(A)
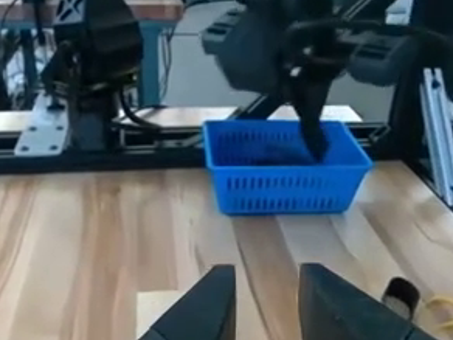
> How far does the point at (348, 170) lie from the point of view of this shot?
roughly 458 millimetres
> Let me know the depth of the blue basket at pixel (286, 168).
roughly 452 millimetres
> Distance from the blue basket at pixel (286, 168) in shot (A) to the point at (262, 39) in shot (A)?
roughly 124 millimetres
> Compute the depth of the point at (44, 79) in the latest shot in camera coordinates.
roughly 536 millimetres
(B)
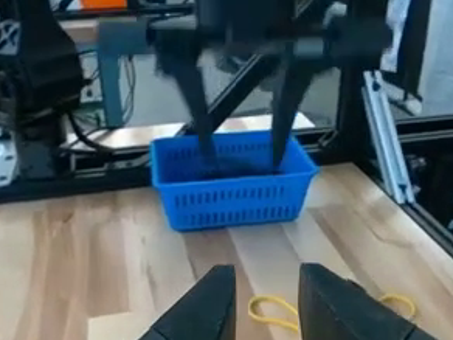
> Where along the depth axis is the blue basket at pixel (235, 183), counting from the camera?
roughly 458 millimetres
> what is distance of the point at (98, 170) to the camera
roughly 564 millimetres
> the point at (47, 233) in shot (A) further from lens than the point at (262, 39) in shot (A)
yes
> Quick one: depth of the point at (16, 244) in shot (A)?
roughly 431 millimetres
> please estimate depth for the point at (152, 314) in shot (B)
roughly 380 millimetres
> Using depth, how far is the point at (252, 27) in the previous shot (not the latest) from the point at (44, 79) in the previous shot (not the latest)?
roughly 261 millimetres
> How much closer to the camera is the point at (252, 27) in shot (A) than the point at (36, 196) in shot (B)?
158 millimetres
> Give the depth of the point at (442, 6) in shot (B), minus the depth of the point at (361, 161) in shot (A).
2119 millimetres
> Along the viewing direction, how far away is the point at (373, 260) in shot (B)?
roughly 435 millimetres
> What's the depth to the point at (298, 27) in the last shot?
roughly 318 millimetres
